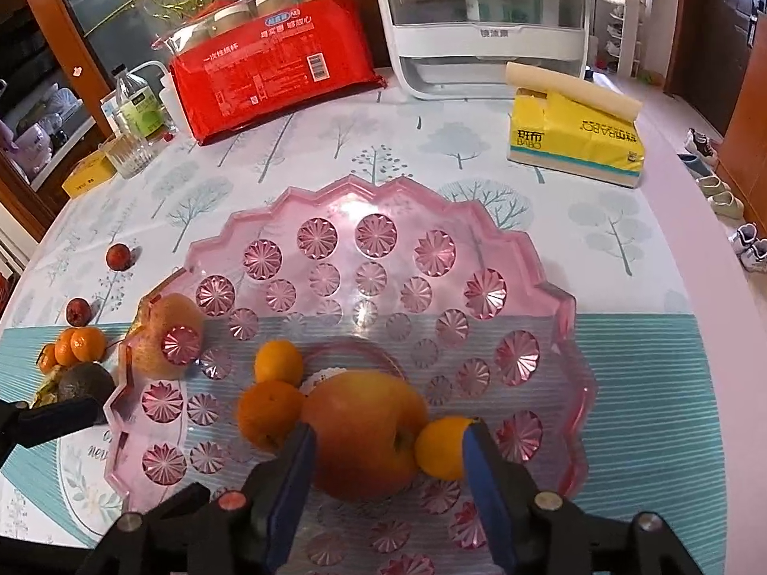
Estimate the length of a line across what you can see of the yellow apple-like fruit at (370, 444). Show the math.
True size ≈ 6.3 cm
Endpoints: (355, 370), (381, 497)
Size in pixels = √((381 - 355)² + (497 - 370)²) = 130 px
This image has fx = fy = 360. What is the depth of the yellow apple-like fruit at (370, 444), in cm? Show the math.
Distance from the camera = focal length · true size / size in pixels = 360 · 6.3 / 130 = 17.4 cm
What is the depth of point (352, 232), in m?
0.240
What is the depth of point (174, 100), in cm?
45.3
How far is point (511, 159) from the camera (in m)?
0.316
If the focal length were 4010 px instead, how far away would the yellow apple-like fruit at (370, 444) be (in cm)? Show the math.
Distance from the camera = focal length · true size / size in pixels = 4010 · 6.3 / 130 = 194.3 cm
